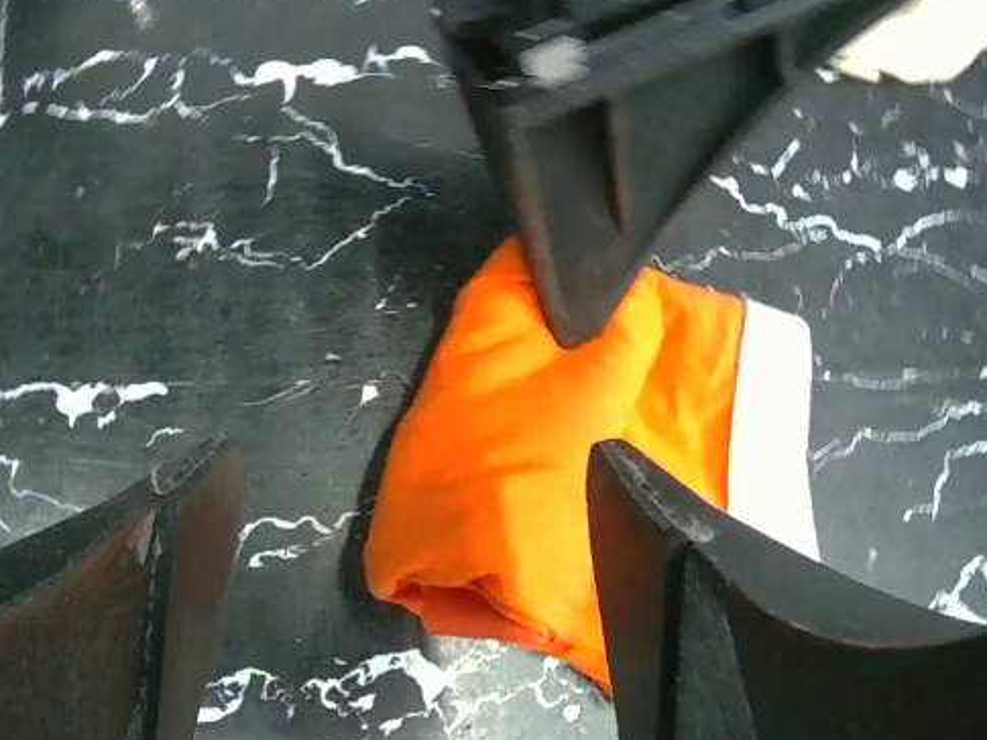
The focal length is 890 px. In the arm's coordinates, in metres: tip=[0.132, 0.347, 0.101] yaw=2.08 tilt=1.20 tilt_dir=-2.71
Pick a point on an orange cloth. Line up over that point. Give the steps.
Orange cloth: pixel (477, 547)
Spot straight below the gripper: (365, 515)
Offset right in the image: about 0.022 m
Offset up in the image: about -0.009 m
Image right, in the arm's axes = (cos(yaw), sin(yaw)) = (cos(2.08), sin(2.08)) = (-0.487, 0.873)
Image up, in the arm's axes = (-sin(yaw), cos(yaw)) = (-0.873, -0.487)
Move = offset right * image right + offset up * image up = 0.022 * (-0.487, 0.873) + (-0.009) * (-0.873, -0.487) = (-0.003, 0.024) m
New position = tip + move = (0.132, 0.347) + (-0.003, 0.024) = (0.129, 0.371) m
Length of the move = sqrt((-0.003)^2 + 0.024^2) = 0.024 m
Lined up before the move (within 0.02 m)? 0.024 >= 0.02, so no
